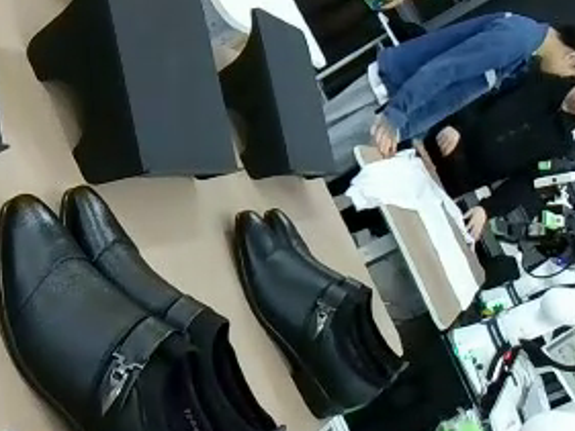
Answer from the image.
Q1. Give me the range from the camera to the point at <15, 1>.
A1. 711 mm from the camera.

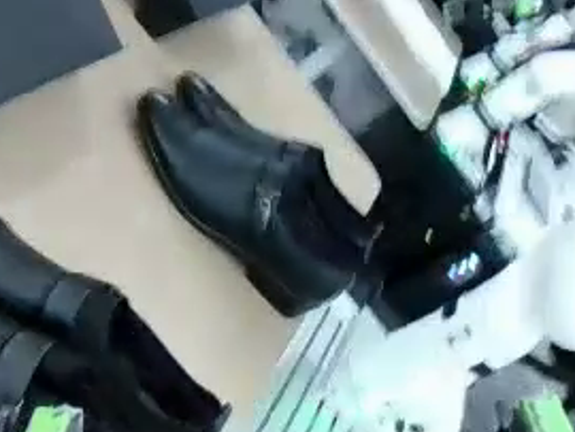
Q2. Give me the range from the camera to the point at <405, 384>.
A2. 1013 mm from the camera.

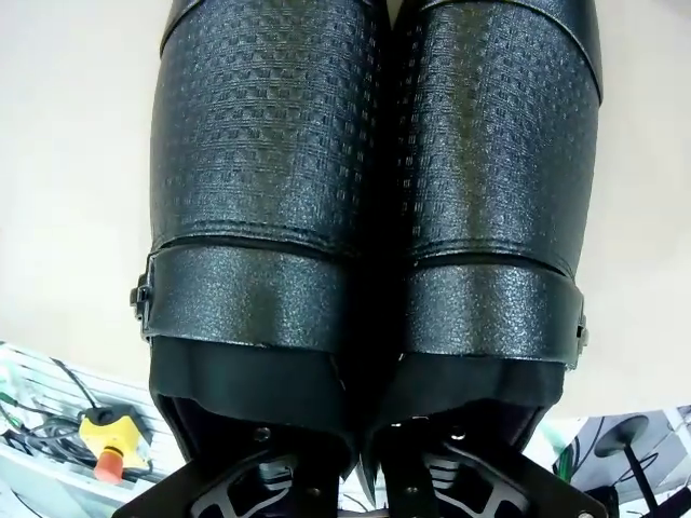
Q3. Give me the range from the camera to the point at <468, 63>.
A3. 88 mm from the camera.

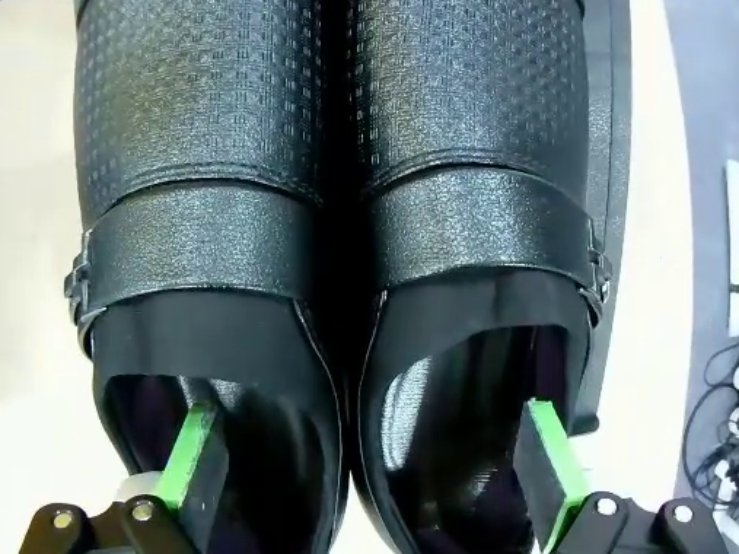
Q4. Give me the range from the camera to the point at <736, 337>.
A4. 1220 mm from the camera.

